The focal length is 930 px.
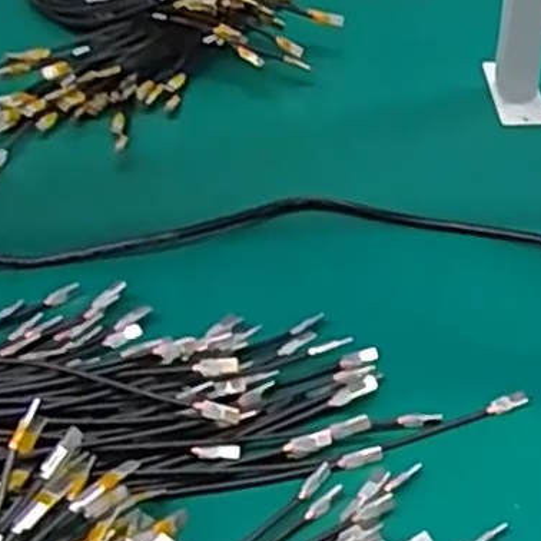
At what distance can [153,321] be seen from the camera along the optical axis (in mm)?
583

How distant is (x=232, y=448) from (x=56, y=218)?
11.20 inches

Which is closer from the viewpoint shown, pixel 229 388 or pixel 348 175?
pixel 229 388

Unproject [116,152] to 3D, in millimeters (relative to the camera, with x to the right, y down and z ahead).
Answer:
(-110, -84, 720)

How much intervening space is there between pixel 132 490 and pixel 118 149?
1.053 feet

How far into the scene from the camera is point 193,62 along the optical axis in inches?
32.35

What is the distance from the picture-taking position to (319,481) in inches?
18.48

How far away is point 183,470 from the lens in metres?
0.486

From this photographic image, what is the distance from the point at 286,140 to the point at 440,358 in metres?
0.284

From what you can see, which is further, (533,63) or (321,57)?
(321,57)

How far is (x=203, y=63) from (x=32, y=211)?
20.8 cm

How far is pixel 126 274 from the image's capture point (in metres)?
0.613

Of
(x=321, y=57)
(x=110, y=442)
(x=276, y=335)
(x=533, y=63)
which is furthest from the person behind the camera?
(x=321, y=57)

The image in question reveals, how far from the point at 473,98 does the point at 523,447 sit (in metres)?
0.380

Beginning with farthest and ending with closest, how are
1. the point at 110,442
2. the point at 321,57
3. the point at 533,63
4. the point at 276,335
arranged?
the point at 321,57, the point at 533,63, the point at 276,335, the point at 110,442

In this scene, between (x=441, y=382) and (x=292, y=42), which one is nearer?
(x=441, y=382)

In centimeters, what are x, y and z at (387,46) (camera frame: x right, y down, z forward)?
(10.1, -18.9, 82.0)

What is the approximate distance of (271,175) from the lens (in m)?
0.745

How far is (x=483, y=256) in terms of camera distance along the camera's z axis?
1.945ft

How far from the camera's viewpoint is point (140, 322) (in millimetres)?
582

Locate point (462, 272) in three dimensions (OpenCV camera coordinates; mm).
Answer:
(122, 1, 587)

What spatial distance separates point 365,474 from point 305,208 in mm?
233

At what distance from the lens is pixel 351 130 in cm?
77.1
